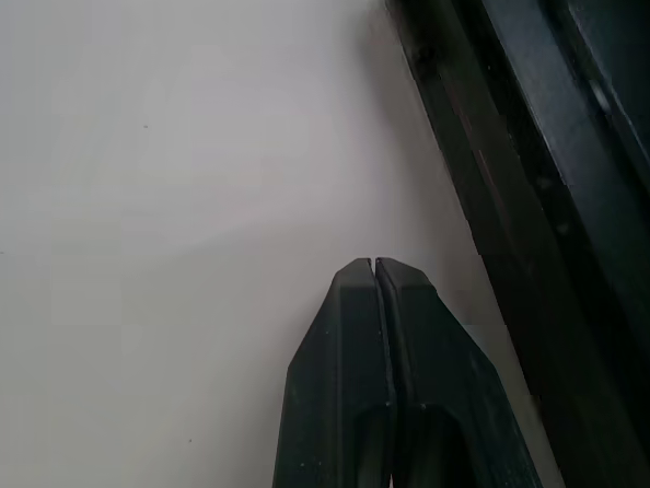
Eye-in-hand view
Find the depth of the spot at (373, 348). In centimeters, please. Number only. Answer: 6.5
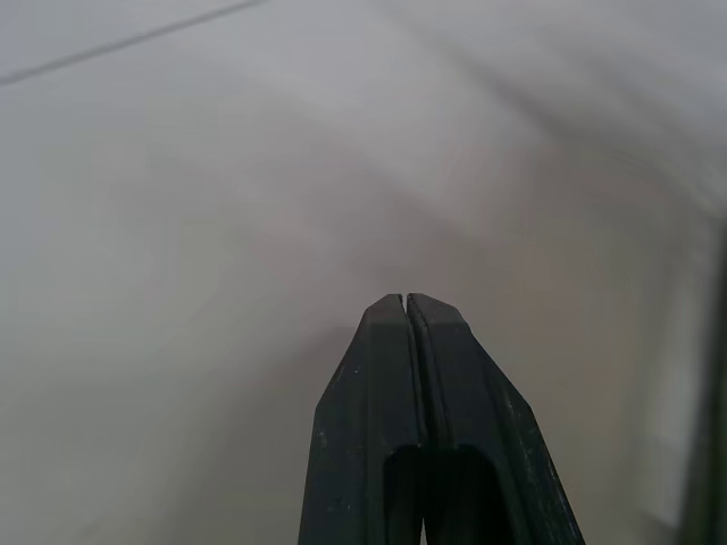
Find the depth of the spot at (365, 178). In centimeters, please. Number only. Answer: 14.0
